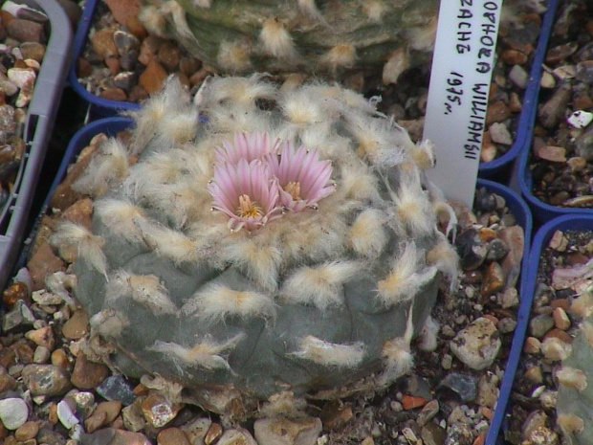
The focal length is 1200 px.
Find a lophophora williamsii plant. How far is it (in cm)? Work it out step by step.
Pixel: (261, 244)
Edge pixels: (54, 244), (448, 244)
Size in pixels = 448 − 54 = 394 px
Real size ≈ 8.0 cm
Distance from the camera = focal length × real size ÷ size in pixels = 1200 × 8.0 ÷ 394 = 24.4 cm
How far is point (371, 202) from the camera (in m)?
0.251
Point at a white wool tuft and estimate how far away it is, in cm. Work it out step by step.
Pixel: (200, 352)
Edge pixels: (148, 348), (235, 346)
Size in pixels = √((235 − 148)² + (348 − 346)²) = 87 px
Real size ≈ 1.7 cm
Distance from the camera = focal length × real size ÷ size in pixels = 1200 × 1.7 ÷ 87 = 23.4 cm
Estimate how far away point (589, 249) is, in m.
0.294
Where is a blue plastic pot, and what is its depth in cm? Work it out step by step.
Pixel: (490, 186)
Edge pixels: (76, 132), (528, 316)
Size in pixels = √((528 − 76)² + (316 − 132)²) = 488 px
Real size ≈ 12.3 cm
Distance from the camera = focal length × real size ÷ size in pixels = 1200 × 12.3 ÷ 488 = 30.2 cm
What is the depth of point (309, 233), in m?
0.239
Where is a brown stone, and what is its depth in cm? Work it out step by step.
Pixel: (43, 265)
Edge pixels: (33, 290), (51, 247)
Size in pixels = √((51 − 33)² + (290 − 247)²) = 47 px
Real size ≈ 1.1 cm
Distance from the camera = focal length × real size ÷ size in pixels = 1200 × 1.1 ÷ 47 = 28.1 cm
